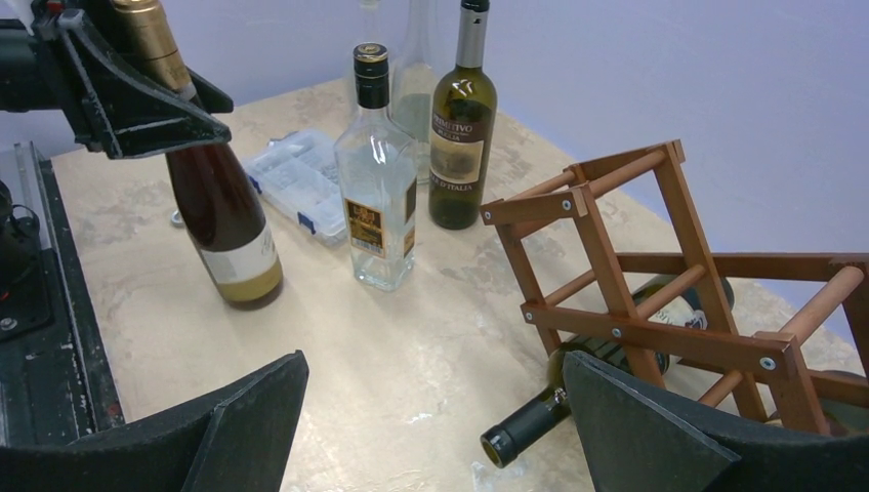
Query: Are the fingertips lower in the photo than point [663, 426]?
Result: no
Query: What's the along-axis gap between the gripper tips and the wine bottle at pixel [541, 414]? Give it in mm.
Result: 91 millimeters
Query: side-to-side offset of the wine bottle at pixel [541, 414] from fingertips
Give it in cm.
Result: 8.3 centimeters to the right
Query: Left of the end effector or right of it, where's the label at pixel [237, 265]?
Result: left
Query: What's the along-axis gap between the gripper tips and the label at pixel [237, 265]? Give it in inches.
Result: 9.7 inches
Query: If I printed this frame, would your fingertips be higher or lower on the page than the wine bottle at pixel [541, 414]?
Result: higher
